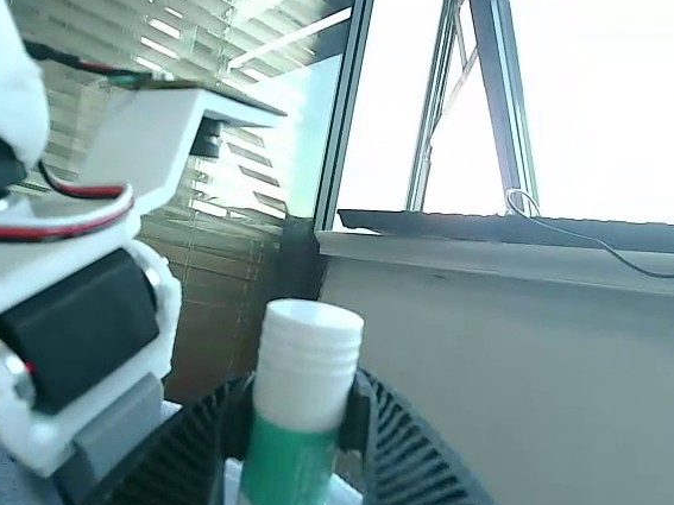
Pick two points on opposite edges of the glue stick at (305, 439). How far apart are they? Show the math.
True size ≈ 1.9 cm
Endpoints: (250, 430), (336, 445)
Size in the image = √((336 − 250)² + (445 − 430)²) = 87 px
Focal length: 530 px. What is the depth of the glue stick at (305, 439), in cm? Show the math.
Distance = focal length × true size ÷ size in the image = 530 × 1.9 ÷ 87 = 11.6 cm
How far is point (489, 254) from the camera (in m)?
0.510
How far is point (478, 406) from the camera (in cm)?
53.5
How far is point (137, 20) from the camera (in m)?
0.617
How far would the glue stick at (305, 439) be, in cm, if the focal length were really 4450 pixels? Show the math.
Distance = focal length × true size ÷ size in the image = 4450 × 1.9 ÷ 87 = 97.2 cm
